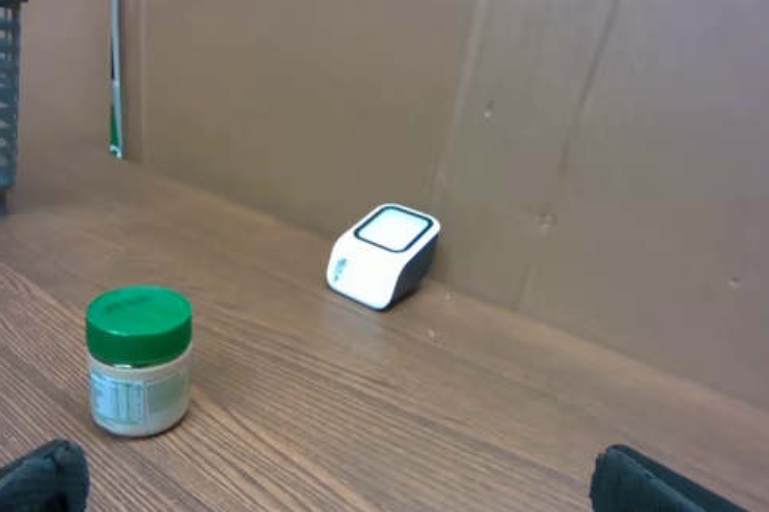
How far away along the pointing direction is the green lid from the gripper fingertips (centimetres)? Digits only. 21.9
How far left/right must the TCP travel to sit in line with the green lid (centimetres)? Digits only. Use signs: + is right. -13.8
